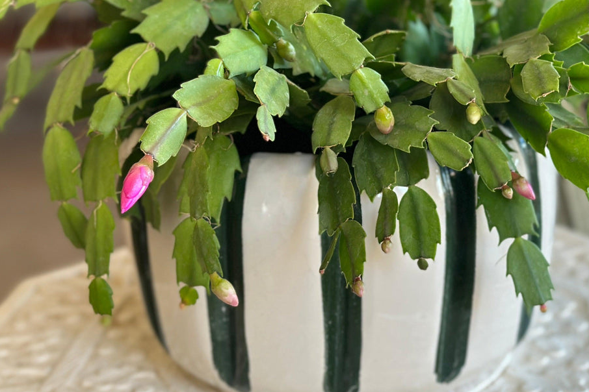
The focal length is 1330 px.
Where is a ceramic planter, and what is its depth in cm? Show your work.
Position in the image: (324, 314)
Edges: (147, 303), (549, 250)
Size in the image = √((549 - 147)² + (303 - 250)²) = 405 px
True size ≈ 20.9 cm
Depth = focal length · true size / size in the image = 1330 · 20.9 / 405 = 68.6 cm
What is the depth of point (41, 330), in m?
0.820
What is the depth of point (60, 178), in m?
0.651
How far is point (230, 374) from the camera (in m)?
0.710
